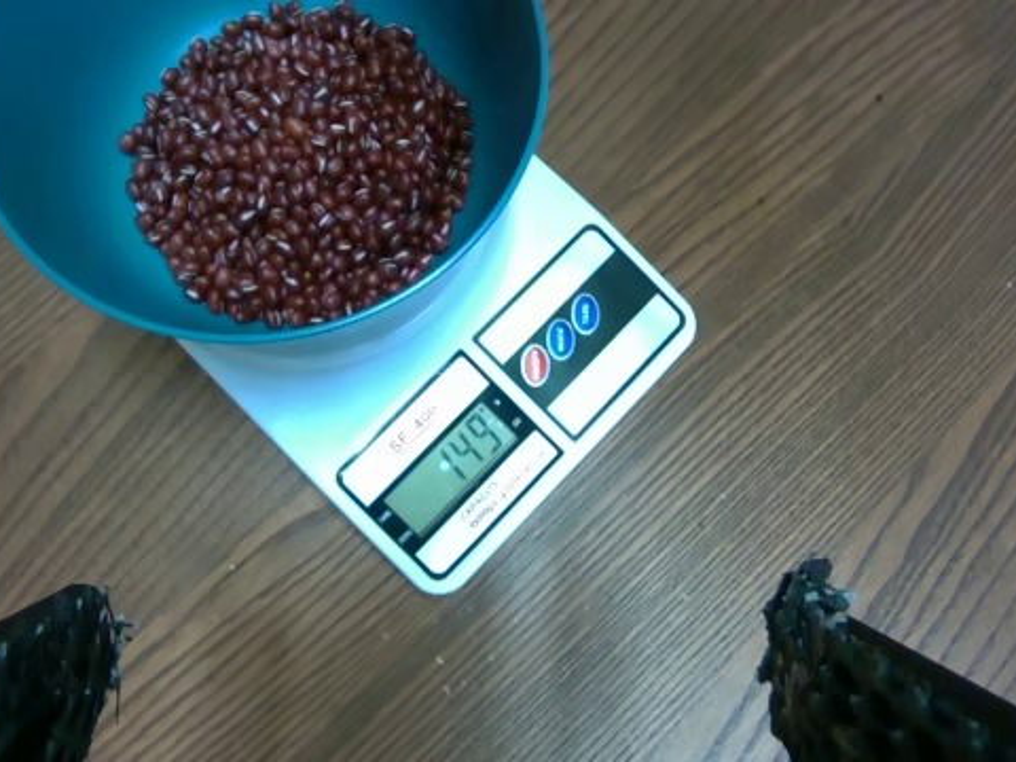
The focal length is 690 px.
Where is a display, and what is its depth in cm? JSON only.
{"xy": [468, 451], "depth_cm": 25.9}
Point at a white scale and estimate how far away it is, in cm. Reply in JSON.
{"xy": [434, 409], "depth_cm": 25.8}
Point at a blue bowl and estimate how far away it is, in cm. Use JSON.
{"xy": [62, 60], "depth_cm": 22.5}
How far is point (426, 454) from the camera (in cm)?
25.7
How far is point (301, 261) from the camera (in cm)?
23.3
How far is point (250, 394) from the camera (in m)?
0.256
